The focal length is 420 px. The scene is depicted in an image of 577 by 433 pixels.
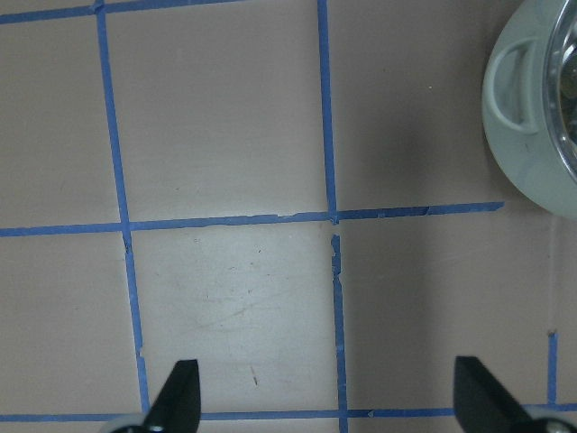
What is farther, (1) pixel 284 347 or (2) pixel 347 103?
(1) pixel 284 347

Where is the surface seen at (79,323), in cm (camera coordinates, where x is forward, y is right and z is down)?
(50.3, -25.7, 13.0)

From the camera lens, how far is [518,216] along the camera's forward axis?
45.5cm

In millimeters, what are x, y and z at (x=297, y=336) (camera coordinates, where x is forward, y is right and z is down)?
(489, 5, 142)

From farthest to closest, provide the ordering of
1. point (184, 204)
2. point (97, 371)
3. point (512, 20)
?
point (97, 371)
point (184, 204)
point (512, 20)

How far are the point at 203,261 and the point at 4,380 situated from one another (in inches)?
11.98

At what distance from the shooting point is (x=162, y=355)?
50.2 centimetres

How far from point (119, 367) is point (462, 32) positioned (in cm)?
54.5

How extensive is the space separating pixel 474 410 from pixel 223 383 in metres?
0.424

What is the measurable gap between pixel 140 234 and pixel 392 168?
0.297 meters

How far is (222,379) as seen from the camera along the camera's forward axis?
19.75 inches

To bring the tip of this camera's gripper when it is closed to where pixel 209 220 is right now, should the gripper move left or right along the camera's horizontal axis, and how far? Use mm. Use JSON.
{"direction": "left", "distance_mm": 106}

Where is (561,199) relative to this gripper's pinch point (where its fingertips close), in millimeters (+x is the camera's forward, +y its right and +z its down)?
(197, 219, -72)

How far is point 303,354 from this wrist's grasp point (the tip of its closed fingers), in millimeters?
347

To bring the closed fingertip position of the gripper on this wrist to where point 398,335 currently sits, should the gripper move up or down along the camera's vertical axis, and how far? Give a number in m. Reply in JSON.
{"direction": "down", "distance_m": 0.079}

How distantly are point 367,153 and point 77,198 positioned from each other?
13.14 inches

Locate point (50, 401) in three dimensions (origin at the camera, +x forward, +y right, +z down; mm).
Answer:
(521, -304, 234)

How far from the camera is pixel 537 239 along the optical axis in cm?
45.7

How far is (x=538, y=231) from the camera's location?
0.456 metres

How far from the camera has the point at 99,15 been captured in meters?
0.450

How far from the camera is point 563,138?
0.322m

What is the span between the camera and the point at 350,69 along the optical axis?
444mm

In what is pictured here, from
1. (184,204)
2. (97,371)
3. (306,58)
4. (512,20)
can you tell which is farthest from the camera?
(97,371)

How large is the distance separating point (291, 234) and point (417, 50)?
238mm

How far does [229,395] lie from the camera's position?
504 millimetres

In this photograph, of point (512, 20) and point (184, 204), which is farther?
point (184, 204)

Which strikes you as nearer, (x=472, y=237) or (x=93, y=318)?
(x=472, y=237)
